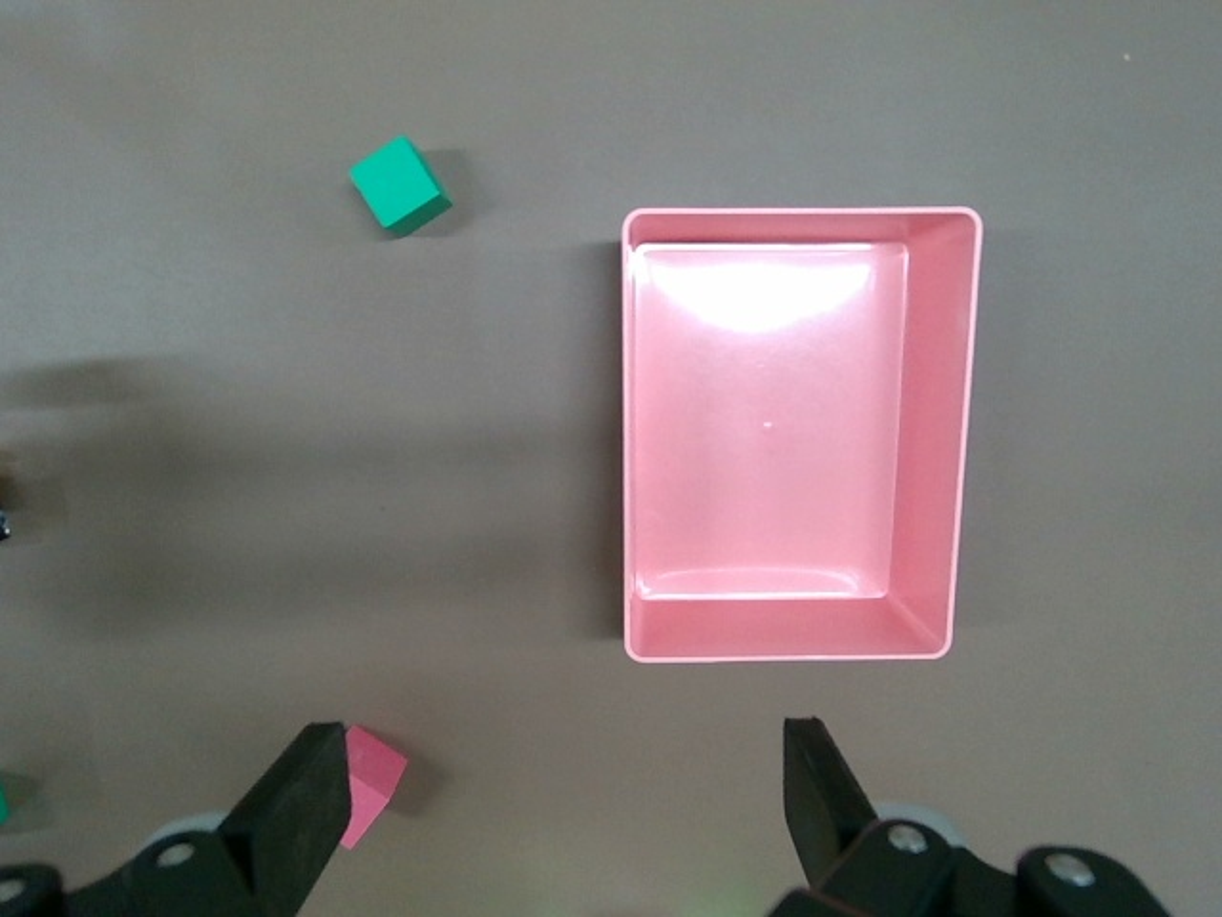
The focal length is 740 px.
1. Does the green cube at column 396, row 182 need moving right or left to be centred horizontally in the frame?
Right
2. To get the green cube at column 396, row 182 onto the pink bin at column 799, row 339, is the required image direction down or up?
Down
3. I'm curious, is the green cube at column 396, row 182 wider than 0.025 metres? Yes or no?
Yes
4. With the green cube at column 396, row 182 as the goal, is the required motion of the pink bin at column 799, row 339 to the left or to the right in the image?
Left
